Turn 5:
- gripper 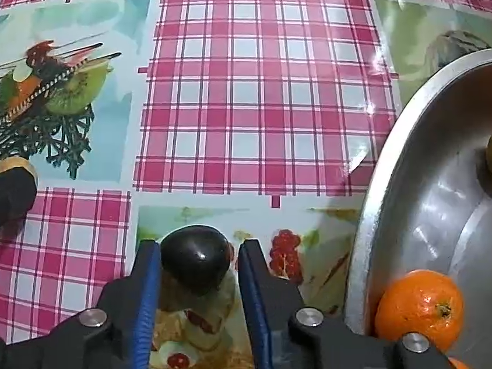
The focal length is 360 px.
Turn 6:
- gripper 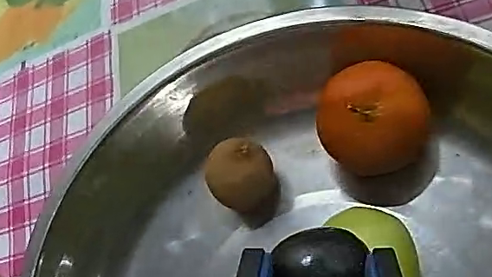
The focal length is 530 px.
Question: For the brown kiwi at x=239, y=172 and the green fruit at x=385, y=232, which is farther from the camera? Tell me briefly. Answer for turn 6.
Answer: The brown kiwi is deeper.

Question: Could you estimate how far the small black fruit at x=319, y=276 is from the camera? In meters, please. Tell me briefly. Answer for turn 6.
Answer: Somewhere near 0.121 metres.

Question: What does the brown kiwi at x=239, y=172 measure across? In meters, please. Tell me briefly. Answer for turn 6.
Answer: Just about 0.025 metres.

